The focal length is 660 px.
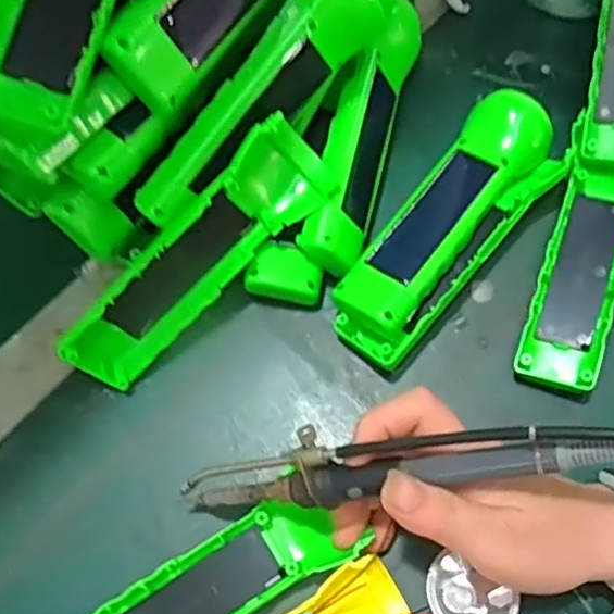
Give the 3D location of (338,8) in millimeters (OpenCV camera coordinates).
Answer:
(17, -144, 337)

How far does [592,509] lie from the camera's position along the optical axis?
27.5 centimetres

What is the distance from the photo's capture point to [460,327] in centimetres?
36.9

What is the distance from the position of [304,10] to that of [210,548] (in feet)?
0.862

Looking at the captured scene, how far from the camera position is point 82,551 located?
1.111 feet

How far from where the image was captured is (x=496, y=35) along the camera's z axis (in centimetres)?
44.0

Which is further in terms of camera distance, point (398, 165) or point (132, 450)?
point (398, 165)

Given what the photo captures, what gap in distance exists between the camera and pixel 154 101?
33.1 cm

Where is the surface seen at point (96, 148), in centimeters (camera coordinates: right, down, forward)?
(-9.8, -7.4, 33.5)

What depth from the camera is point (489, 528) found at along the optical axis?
0.253 m

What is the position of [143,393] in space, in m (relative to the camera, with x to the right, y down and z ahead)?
(-0.089, 0.049, 0.374)

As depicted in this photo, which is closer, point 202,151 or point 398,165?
point 202,151

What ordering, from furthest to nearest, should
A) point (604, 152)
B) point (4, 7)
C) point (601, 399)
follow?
point (604, 152)
point (601, 399)
point (4, 7)

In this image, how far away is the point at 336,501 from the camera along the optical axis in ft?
0.928

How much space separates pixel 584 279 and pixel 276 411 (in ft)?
0.612

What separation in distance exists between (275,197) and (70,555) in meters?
0.211

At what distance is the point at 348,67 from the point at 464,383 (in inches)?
7.51

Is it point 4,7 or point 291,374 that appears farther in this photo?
point 291,374

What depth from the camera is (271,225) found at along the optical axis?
0.356 meters

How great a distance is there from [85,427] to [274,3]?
0.790 feet

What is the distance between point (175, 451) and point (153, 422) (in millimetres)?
21

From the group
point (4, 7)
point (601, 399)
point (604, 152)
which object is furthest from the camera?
point (604, 152)

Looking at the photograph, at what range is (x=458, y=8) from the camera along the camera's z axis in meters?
0.440
